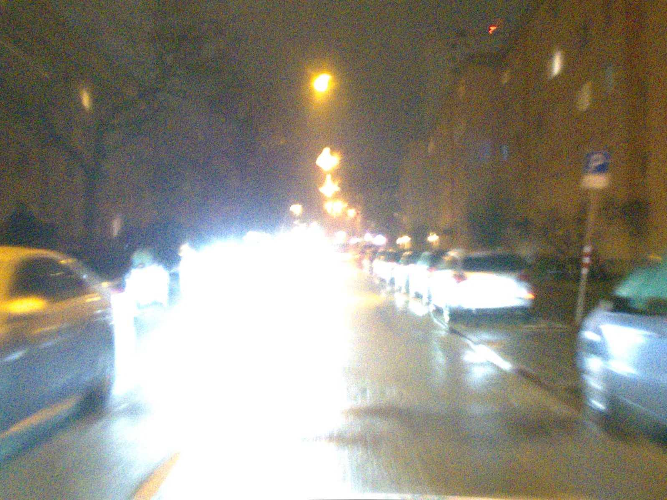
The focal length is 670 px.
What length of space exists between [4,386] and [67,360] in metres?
1.06

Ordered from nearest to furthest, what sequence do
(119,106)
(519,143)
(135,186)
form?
(119,106) < (519,143) < (135,186)

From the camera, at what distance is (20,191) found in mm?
39476

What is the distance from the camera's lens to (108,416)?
246 inches

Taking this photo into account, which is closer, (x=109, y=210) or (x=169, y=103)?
(x=169, y=103)

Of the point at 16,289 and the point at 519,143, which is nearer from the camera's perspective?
the point at 16,289

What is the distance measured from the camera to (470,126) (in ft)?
174

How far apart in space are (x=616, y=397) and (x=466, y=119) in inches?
1933

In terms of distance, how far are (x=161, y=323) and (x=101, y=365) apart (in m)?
7.13

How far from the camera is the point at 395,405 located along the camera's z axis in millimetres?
6754

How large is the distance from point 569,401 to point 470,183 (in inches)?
1864

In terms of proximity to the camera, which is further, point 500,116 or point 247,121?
point 500,116

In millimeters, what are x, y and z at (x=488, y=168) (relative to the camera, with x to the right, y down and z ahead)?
(12249, -6162, 52792)

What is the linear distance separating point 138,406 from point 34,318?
6.17ft

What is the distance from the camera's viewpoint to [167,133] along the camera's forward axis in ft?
96.0

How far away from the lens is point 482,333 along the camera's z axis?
527 inches

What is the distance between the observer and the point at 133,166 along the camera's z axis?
2446 inches

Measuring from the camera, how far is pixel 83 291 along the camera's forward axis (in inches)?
230

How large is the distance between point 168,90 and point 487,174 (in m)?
31.3

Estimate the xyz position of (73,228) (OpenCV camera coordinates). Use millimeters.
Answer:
(-18221, -1448, 48062)

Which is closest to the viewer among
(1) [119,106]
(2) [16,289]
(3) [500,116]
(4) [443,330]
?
(2) [16,289]

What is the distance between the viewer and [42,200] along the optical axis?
4225 cm

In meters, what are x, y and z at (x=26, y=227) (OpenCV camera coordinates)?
(-13.06, -0.93, 29.20)
